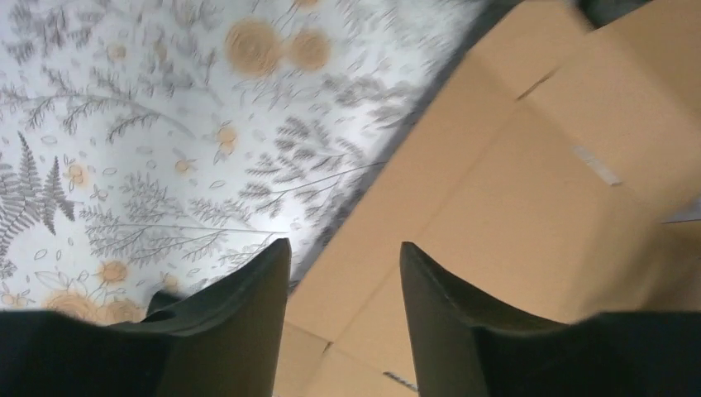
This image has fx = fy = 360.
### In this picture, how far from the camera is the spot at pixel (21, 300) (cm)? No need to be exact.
29 cm

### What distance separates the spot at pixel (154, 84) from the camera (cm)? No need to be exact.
26 cm

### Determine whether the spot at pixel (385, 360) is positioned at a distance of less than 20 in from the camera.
Yes

